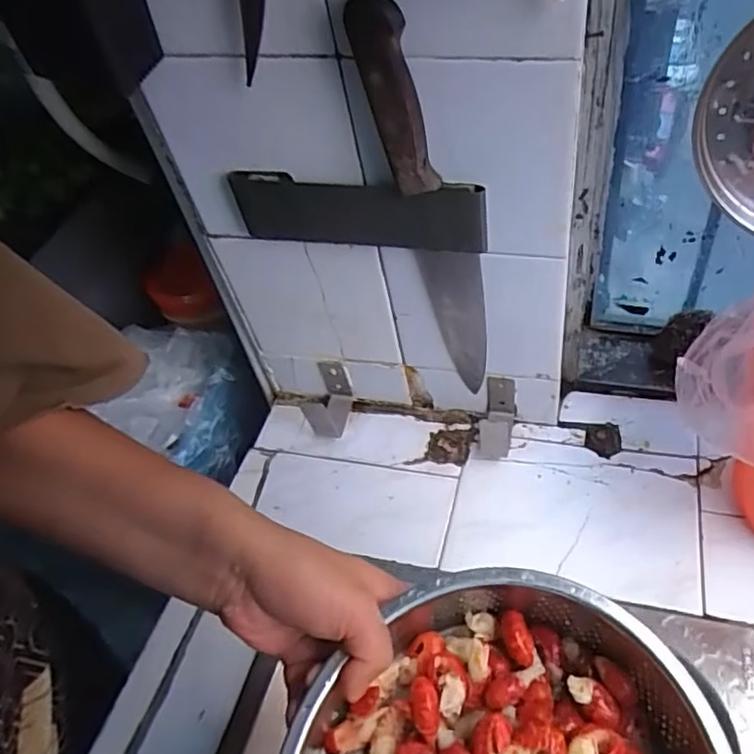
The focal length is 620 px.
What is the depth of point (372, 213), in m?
0.473
